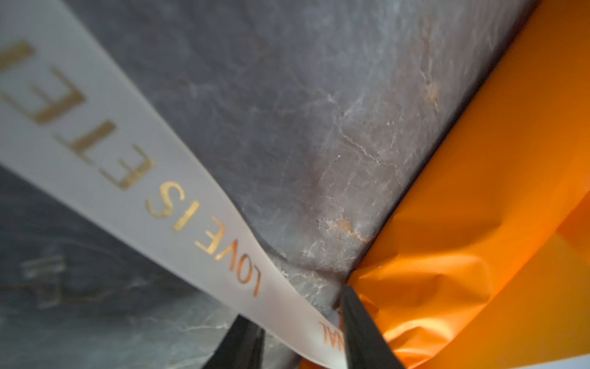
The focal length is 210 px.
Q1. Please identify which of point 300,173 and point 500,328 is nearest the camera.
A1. point 300,173

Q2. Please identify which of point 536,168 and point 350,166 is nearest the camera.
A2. point 350,166

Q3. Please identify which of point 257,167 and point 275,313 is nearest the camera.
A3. point 257,167

